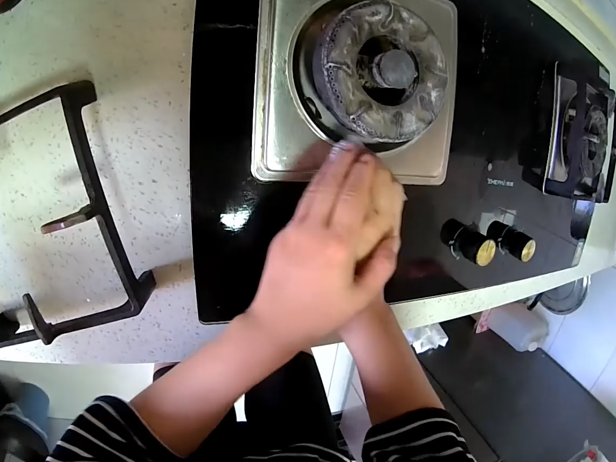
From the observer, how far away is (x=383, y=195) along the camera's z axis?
0.864ft

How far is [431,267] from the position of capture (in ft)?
5.172

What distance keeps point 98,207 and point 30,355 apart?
0.253 meters

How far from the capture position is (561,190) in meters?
0.383

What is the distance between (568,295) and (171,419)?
135.6 cm

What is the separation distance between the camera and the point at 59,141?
229 millimetres

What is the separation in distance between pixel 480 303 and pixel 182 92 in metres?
0.504

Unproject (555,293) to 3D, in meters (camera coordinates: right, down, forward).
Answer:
(1.002, 0.235, 1.034)

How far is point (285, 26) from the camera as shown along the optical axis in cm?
24.2

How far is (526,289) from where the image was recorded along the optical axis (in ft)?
1.596

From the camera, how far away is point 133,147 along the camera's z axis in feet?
0.835

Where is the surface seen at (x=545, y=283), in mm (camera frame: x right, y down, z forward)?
(446, 92, 494)

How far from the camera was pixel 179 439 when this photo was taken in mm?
235

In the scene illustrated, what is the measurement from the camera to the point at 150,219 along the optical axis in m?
0.282

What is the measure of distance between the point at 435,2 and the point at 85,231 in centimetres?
42.6

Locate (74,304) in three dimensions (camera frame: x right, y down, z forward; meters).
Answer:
(-0.245, 0.077, 0.280)

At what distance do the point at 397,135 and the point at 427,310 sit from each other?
0.881 ft

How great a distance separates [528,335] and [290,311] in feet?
4.424
